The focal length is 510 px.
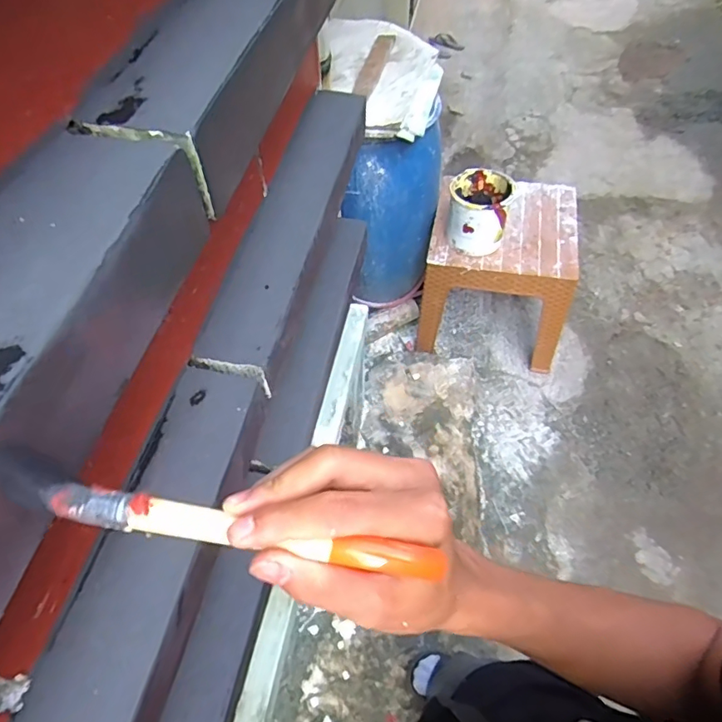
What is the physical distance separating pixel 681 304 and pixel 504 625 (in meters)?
2.349

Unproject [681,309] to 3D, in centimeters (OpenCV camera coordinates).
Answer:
(136.4, -21.8, 218.9)

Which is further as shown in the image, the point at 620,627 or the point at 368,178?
the point at 368,178

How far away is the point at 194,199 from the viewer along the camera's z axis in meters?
0.379

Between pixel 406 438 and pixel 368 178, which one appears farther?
pixel 406 438

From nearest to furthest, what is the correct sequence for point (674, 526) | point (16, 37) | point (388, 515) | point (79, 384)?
point (388, 515) → point (79, 384) → point (16, 37) → point (674, 526)

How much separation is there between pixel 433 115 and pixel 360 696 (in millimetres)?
1548

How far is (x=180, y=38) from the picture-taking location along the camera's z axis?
430mm

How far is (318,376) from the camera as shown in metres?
0.934

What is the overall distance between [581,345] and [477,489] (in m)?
0.761

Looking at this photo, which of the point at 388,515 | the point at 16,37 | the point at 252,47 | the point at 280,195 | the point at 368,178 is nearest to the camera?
the point at 388,515

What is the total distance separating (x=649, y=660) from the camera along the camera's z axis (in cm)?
32.0

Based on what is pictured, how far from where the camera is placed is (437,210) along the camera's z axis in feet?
5.782

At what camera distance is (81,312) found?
0.892 ft

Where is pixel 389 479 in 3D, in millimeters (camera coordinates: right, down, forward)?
(13, 55, 241)

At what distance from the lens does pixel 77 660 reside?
1.367ft

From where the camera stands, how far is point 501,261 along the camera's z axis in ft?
5.241

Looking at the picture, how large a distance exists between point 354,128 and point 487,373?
1.245m

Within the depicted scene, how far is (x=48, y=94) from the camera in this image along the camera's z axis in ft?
1.116

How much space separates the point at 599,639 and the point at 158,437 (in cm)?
42.9

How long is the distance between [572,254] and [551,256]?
64 millimetres

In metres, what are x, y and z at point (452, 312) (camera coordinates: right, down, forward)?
(0.372, -0.197, 2.085)

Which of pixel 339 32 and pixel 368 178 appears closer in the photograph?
pixel 368 178
